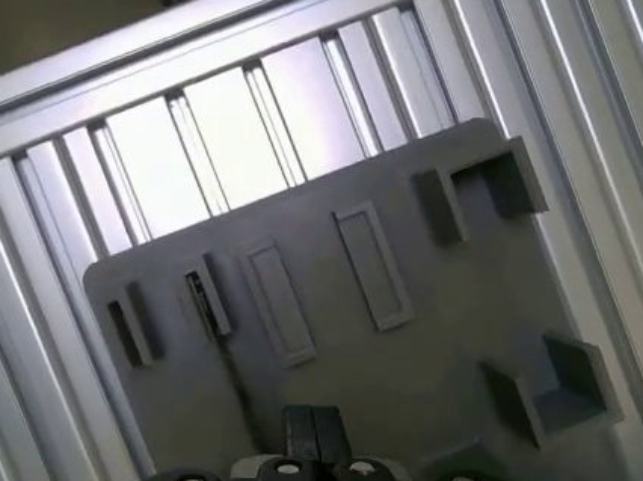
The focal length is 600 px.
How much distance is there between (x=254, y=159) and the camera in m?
0.281

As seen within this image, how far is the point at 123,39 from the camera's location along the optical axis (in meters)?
0.273

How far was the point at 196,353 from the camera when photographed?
0.891 ft

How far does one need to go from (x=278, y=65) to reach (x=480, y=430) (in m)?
0.198

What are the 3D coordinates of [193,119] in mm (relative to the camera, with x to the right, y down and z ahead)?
(-61, -58, 281)

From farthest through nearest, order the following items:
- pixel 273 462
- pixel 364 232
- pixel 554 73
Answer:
pixel 554 73
pixel 364 232
pixel 273 462

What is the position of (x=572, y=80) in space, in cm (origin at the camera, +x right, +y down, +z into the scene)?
(12.2, -7.8, 30.0)

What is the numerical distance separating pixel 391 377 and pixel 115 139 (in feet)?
0.565

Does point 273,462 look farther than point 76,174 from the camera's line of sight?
No

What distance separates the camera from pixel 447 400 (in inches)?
11.24

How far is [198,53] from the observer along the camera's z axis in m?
0.279

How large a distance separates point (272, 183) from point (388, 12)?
0.100 m

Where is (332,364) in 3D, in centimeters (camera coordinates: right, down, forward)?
(0.5, 5.8, 27.9)

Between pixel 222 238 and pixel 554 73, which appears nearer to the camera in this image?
pixel 222 238

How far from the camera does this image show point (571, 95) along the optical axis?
0.991 feet

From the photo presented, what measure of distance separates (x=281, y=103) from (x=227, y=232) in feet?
0.221

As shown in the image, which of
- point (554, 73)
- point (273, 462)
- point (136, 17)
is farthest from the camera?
point (136, 17)

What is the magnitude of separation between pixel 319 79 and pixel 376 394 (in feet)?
0.498

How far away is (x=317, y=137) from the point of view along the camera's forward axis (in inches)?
11.22

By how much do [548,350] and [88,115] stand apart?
0.245 metres

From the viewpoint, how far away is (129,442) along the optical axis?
27.8 centimetres

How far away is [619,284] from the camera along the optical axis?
0.303m

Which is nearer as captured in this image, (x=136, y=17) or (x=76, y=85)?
(x=76, y=85)
